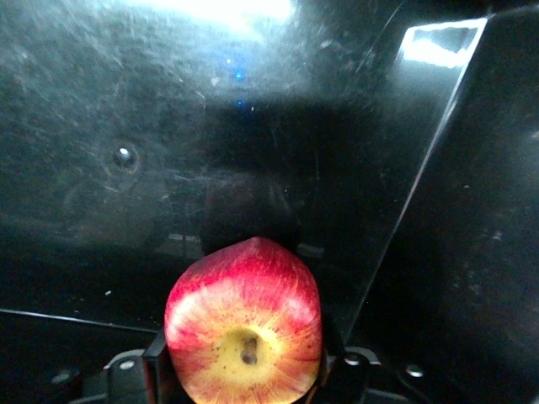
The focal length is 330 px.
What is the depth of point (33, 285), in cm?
18.7
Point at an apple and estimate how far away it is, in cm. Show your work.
Location: (244, 319)
Opposite edges: (164, 320), (320, 320)
Span in the image = 320 - 164 = 156 px
True span ~ 6.2 cm
Distance from the camera = focal length * true span / span in the image = 330 * 6.2 / 156 = 13.1 cm
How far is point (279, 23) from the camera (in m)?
0.141
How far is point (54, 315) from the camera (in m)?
0.196
